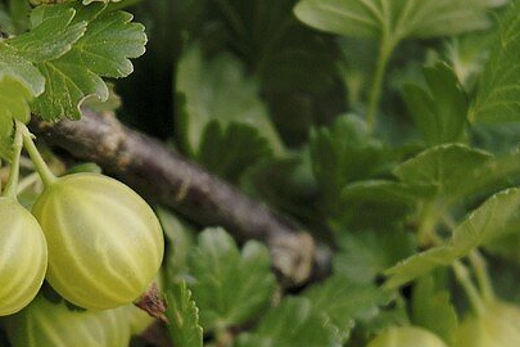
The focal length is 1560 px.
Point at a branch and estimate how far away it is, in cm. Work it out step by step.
Position in the image: (190, 189)
Edges: (35, 121), (328, 267)
Apparent size = sqrt((328 - 35)^2 + (267 - 121)^2) = 327 px
Real size: about 4.8 cm
Depth = focal length * real size / apparent size = 1560 * 4.8 / 327 = 22.9 cm
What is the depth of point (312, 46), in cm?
24.7
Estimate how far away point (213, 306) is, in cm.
22.0
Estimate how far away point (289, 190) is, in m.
0.249
